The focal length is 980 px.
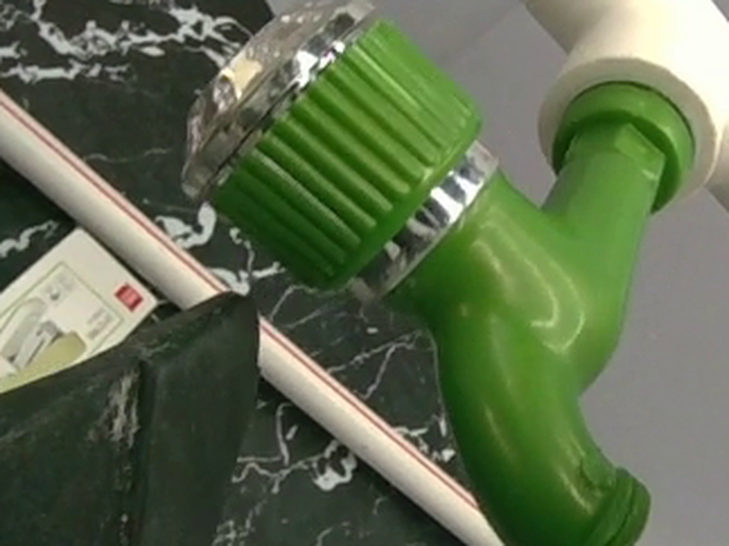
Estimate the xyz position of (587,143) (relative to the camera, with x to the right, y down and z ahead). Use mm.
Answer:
(42, -24, 180)

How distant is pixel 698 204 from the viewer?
0.64 m

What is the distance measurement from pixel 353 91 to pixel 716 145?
0.294 feet

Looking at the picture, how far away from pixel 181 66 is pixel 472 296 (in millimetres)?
590

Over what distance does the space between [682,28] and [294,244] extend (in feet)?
0.34

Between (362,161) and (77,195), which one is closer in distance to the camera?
(362,161)

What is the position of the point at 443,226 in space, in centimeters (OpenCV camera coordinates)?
(1.1, -0.6, 13.7)

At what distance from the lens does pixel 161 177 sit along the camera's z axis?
636 mm

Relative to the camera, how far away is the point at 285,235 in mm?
139

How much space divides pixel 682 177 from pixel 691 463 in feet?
1.83

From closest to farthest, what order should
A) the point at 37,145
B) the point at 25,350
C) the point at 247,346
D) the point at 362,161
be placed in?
the point at 362,161 < the point at 247,346 < the point at 25,350 < the point at 37,145

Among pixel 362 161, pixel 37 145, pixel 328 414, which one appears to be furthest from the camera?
pixel 328 414

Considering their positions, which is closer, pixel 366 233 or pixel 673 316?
pixel 366 233

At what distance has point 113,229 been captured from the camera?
1.847 ft

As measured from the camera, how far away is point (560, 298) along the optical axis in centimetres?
14.4

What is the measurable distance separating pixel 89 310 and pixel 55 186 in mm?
85

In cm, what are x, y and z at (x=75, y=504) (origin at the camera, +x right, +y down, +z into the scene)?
(-2.7, 2.2, 10.4)

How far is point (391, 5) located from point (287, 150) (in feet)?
2.12

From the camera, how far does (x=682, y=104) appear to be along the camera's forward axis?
0.18 m

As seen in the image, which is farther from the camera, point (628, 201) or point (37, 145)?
point (37, 145)

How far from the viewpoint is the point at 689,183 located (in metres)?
0.19

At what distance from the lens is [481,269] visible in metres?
0.14

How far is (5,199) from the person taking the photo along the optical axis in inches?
22.02
